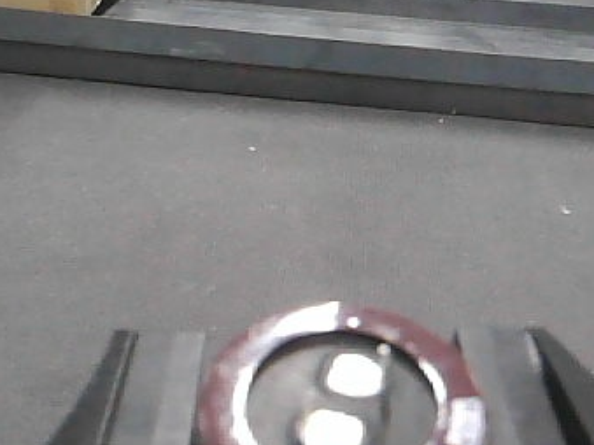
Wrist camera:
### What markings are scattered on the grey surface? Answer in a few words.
a few small white specks

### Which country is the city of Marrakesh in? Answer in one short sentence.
Marrakesh is in Morocco.

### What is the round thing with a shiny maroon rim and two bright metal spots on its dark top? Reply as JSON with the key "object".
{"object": "capacitor"}

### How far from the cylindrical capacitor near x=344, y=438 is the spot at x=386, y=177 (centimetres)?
Approximately 74.2 centimeters.

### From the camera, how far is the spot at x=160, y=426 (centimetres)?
Approximately 9.4 centimeters.

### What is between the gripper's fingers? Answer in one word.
Capacitor

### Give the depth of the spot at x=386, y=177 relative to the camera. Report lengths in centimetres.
Approximately 82.2 centimeters.

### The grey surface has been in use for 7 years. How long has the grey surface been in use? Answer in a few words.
7 years

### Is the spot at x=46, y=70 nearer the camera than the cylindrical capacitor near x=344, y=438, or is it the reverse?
The cylindrical capacitor near x=344, y=438.

